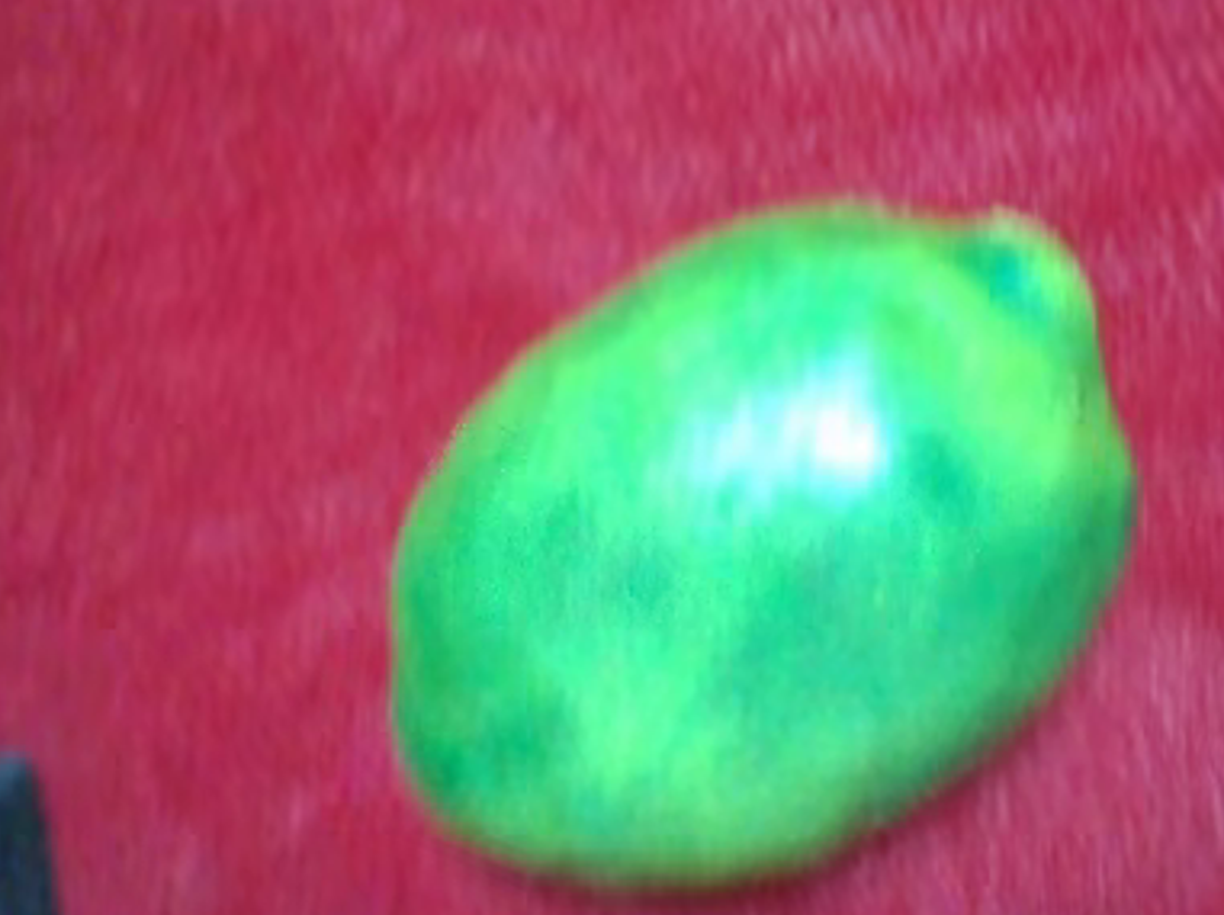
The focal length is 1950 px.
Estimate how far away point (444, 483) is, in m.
0.195
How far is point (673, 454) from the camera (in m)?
0.180
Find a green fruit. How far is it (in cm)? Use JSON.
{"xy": [779, 531], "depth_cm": 17.8}
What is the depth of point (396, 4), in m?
0.235
